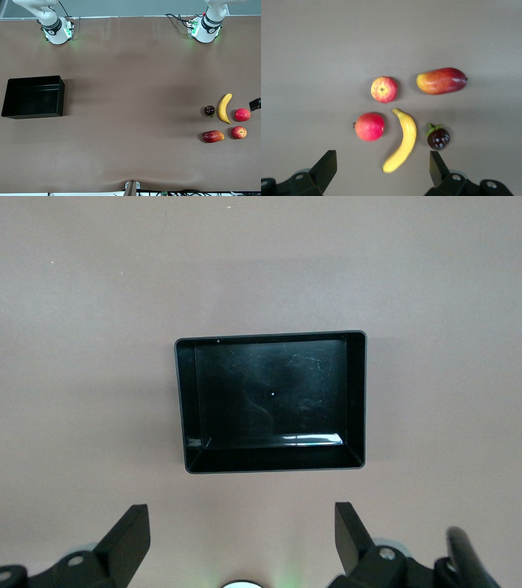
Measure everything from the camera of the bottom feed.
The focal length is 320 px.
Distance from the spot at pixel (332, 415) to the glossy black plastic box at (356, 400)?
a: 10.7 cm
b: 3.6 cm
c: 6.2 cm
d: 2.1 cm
c
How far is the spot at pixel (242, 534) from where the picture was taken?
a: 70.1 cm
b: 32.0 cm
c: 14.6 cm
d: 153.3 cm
a
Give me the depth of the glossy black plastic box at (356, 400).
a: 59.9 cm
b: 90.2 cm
a
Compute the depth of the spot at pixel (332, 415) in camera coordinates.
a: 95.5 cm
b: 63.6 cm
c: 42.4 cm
b
